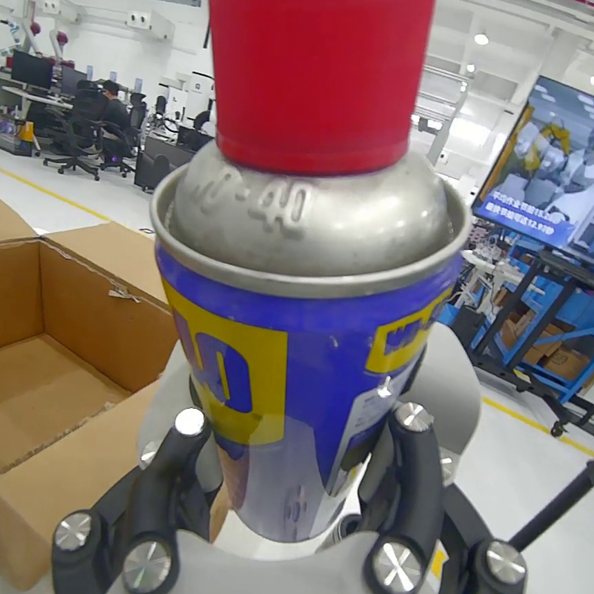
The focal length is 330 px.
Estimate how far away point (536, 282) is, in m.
2.369
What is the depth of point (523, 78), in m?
3.951
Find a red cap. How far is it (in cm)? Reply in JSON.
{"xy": [318, 78], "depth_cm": 4.4}
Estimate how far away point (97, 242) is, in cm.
45.7
